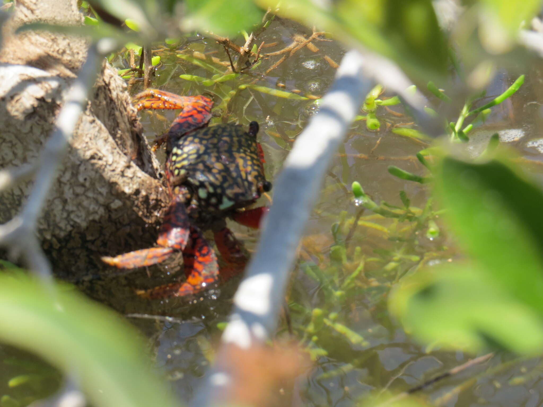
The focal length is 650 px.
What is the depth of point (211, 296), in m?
0.24
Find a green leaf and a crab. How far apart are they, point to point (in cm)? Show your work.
Green leaf: at (274, 92), depth ≈ 30.4 cm
Crab: at (202, 193), depth ≈ 27.0 cm
Difference in the image plane ≈ 5.6 cm
Depth difference = 30.4 − 27.0 = 3.4 cm
Distance = √(difference in the image plane² + depth difference²) = √(5.6² + 3.4²) = 6.6 cm
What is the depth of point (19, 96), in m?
0.20
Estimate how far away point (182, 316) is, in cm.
23.9
